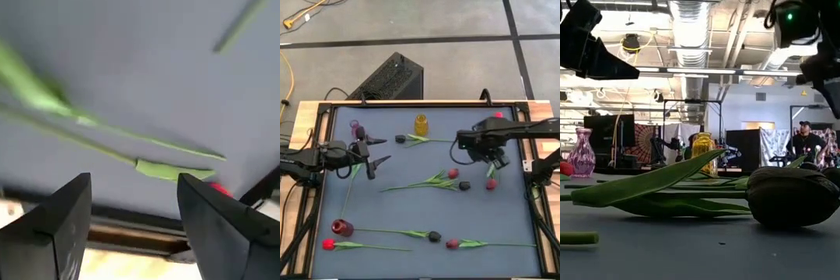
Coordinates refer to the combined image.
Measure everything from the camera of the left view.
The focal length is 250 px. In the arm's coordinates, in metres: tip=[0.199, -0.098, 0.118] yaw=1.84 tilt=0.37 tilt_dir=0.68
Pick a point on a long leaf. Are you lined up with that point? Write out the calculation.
Long leaf: at (14, 82)
Spot straight below the gripper: (100, 63)
Gap right in the image: about -0.071 m
Gap up in the image: about -0.010 m
Image right, in the arm's axes = (cos(yaw), sin(yaw)) = (cos(1.84), sin(1.84)) = (-0.266, 0.964)
Image up, in the arm's axes = (-sin(yaw), cos(yaw)) = (-0.964, -0.266)
Move = gap right * image right + gap up * image up = -0.071 * (-0.266, 0.964) + (-0.010) * (-0.964, -0.266) = (0.029, -0.066) m
Target = tip + move = (0.199, -0.098) + (0.029, -0.066) = (0.228, -0.164) m
Distance to move = sqrt(0.029^2 + (-0.066)^2) = 0.072 m
Lined up (within 0.02 m)? 0.072 >= 0.02, so no
